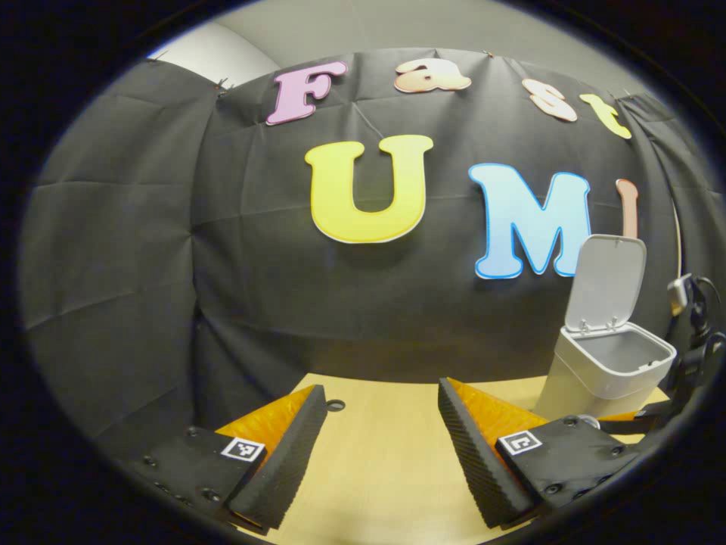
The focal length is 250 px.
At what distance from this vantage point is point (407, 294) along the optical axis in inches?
23.56

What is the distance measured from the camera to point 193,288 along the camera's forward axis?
0.72 meters

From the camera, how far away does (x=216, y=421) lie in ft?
2.21

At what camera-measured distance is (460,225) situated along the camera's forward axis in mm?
568

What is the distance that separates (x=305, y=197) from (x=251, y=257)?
0.26m

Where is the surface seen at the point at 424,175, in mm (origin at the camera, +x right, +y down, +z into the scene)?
(159, -292, 576)

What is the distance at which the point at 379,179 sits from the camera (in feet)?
1.98

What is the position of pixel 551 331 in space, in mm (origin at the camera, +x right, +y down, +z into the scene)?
(543, 192, 523)

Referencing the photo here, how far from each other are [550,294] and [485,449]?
643 mm

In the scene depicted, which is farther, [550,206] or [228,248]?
[228,248]

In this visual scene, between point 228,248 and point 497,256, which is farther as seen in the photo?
point 228,248

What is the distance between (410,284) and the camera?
0.59m

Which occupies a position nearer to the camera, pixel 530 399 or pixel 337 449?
pixel 337 449

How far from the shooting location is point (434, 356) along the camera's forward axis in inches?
23.80

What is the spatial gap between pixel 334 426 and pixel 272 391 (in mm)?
376

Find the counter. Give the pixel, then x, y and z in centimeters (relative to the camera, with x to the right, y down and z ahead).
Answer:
(376, 454), at (2.3, 43.1, 36.9)

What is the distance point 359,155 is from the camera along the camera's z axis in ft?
1.99

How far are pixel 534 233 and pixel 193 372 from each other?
1200mm
